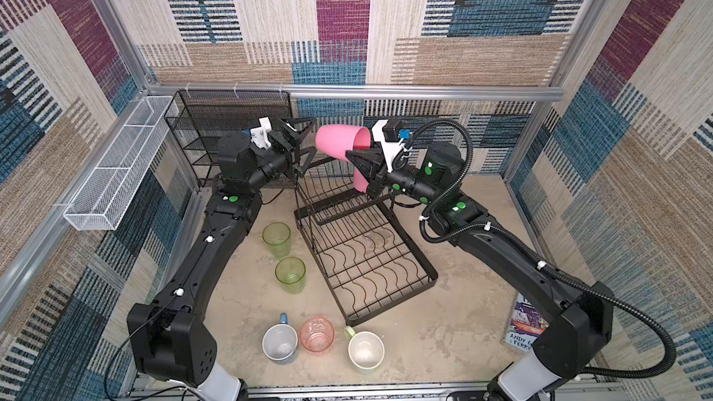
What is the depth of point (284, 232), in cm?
98.5
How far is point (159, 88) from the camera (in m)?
0.938
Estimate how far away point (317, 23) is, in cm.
83.4
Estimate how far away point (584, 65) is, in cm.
87.4
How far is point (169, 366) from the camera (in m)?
0.452
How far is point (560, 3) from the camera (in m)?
0.817
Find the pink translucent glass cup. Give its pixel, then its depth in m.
(317, 333), 0.862 m
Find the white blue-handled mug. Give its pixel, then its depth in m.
(279, 341), 0.829 m
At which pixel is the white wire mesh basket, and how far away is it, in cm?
(110, 183), 75.1 cm
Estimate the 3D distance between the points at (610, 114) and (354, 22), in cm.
66.8
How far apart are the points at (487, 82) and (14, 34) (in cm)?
110.3
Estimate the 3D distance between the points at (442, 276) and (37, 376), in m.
0.957
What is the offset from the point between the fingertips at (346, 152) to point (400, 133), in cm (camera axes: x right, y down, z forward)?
9.1, -1.4, -11.1
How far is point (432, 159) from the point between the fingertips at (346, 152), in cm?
19.7
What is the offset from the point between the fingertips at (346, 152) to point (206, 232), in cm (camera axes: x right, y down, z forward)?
-23.2, 15.5, -14.0
